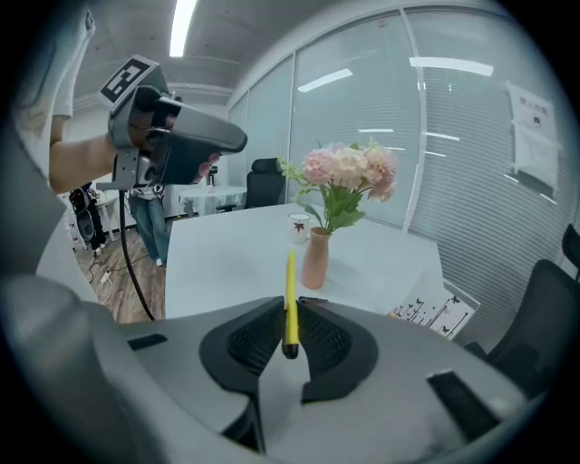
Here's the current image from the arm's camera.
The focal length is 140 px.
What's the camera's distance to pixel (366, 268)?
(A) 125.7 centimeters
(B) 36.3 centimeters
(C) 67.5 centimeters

(B) 36.3 centimeters

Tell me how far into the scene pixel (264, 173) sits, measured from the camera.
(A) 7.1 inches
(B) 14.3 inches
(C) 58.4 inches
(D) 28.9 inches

(C) 58.4 inches

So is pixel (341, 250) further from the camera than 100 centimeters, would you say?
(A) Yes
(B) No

(B) No

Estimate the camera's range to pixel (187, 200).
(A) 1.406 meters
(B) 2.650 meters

(A) 1.406 meters

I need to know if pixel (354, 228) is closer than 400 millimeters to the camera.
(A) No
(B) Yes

(A) No

